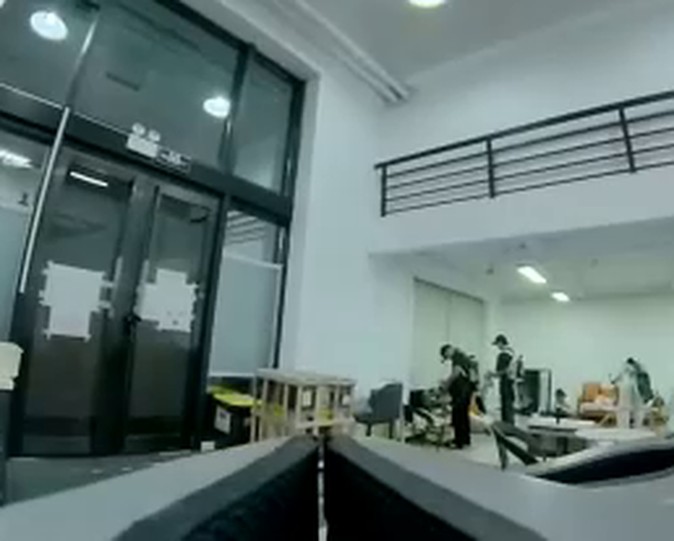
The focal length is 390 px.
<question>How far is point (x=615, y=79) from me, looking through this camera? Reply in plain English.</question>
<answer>In this image, the depth of point (x=615, y=79) is roughly 3.536 m.</answer>
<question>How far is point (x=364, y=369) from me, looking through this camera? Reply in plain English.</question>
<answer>In this image, the depth of point (x=364, y=369) is roughly 4.788 m.</answer>
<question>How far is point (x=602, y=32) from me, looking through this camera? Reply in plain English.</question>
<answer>In this image, the depth of point (x=602, y=32) is roughly 3.682 m.</answer>
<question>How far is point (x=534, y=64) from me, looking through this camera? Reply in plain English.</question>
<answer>In this image, the depth of point (x=534, y=64) is roughly 4.199 m.</answer>
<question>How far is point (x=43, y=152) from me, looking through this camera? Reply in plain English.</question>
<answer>In this image, the depth of point (x=43, y=152) is roughly 2.554 m.</answer>
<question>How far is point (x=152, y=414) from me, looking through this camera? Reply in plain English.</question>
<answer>In this image, the depth of point (x=152, y=414) is roughly 3.120 m.</answer>
